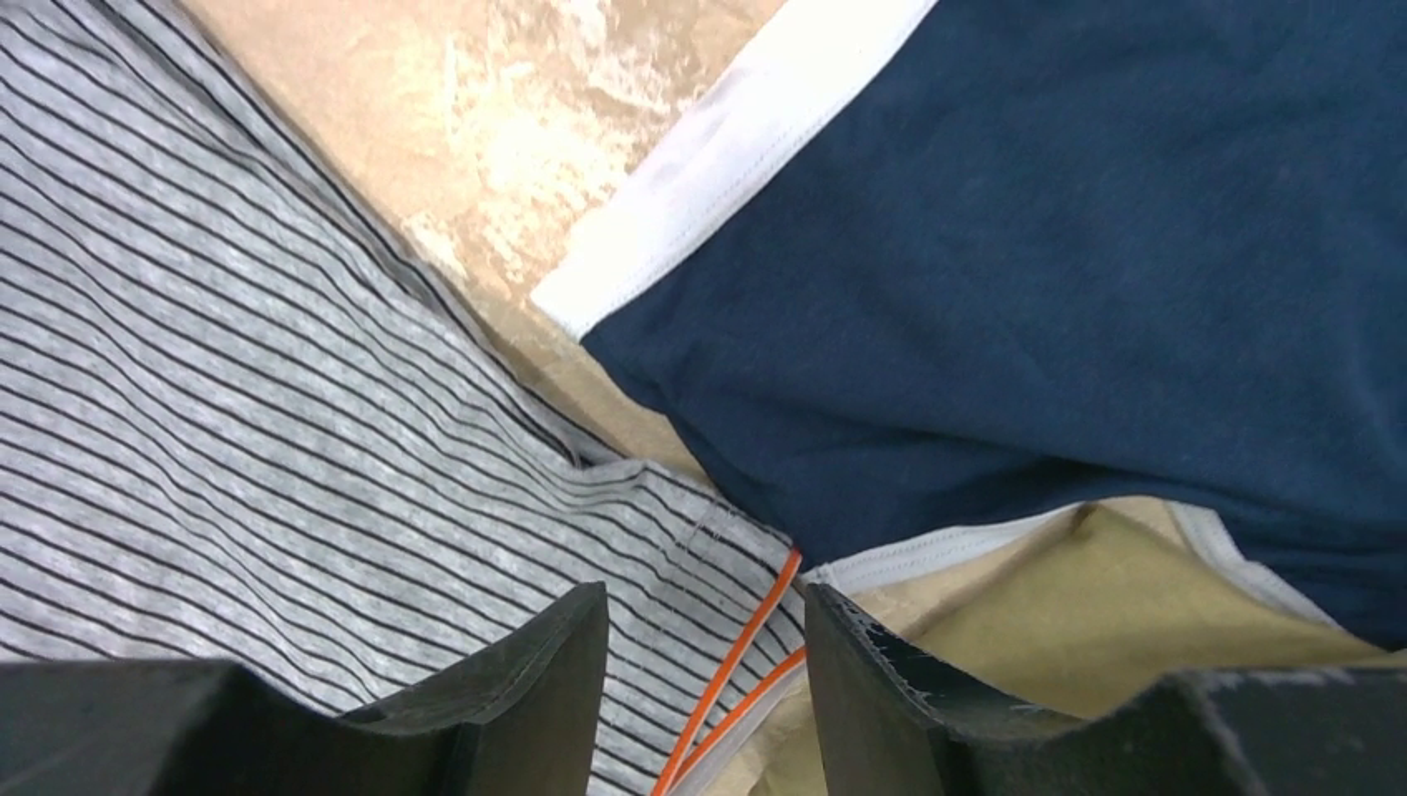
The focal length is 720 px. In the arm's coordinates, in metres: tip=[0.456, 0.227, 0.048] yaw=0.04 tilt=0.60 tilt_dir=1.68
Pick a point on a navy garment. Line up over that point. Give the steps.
Navy garment: at (1042, 302)
Where the gripper would land: (711, 536)
Error right in the image ≈ 0.074 m
Error up in the image ≈ 0.057 m
Image right, in the arm's axes = (cos(yaw), sin(yaw)) = (cos(0.04), sin(0.04)) = (0.999, 0.040)
Image up, in the arm's axes = (-sin(yaw), cos(yaw)) = (-0.040, 0.999)
Move = error right × image right + error up × image up = 0.074 × (0.999, 0.040) + 0.057 × (-0.040, 0.999) = (0.072, 0.060) m
Target = tip + move = (0.456, 0.227) + (0.072, 0.060) = (0.528, 0.287) m
Distance to move = √(0.072² + 0.060²) = 0.094 m
Already lined up (within 0.02 m)? 0.094 ≥ 0.02, so no
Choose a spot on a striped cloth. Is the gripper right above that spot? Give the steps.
Striped cloth: at (306, 501)
Where the gripper would land: (711, 536)
Error right in the image ≈ -0.103 m
Error up in the image ≈ 0.007 m
Image right, in the arm's axes = (cos(yaw), sin(yaw)) = (cos(0.04), sin(0.04)) = (0.999, 0.040)
Image up, in the arm's axes = (-sin(yaw), cos(yaw)) = (-0.040, 0.999)
Move = error right × image right + error up × image up = -0.103 × (0.999, 0.040) + 0.007 × (-0.040, 0.999) = (-0.103, 0.003) m
Target = tip + move = (0.456, 0.227) + (-0.103, 0.003) = (0.353, 0.230) m
Distance to move = √((-0.103)² + 0.003²) = 0.103 m
Lined up (within 0.02 m)? 0.103 ≥ 0.02, so no
